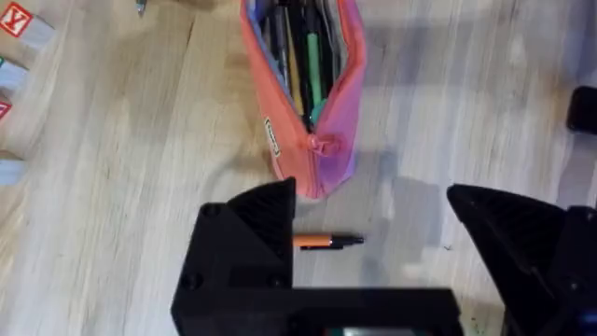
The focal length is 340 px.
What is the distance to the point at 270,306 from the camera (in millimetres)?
98

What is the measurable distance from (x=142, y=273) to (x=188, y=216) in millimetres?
77

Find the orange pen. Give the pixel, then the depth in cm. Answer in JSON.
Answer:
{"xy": [326, 240], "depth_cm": 34.5}

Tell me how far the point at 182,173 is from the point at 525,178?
1.176 ft

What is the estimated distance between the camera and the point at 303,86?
33.3 cm

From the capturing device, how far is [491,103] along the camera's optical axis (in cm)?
35.6

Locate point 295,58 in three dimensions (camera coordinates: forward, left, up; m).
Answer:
(0.334, 0.000, 0.111)

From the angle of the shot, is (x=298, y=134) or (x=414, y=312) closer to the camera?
(x=414, y=312)

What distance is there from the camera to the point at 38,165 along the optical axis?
37.3 centimetres

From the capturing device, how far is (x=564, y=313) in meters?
0.101

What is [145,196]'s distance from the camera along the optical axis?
0.366 meters

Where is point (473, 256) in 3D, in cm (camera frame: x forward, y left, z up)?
(34.6, -18.1, -8.6)

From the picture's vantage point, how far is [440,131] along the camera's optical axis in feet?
1.168

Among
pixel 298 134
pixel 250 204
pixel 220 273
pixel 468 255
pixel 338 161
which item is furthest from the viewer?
pixel 468 255

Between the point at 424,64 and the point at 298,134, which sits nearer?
the point at 298,134

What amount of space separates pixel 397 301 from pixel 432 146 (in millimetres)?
294

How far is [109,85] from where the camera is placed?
0.376 m

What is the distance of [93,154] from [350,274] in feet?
0.999
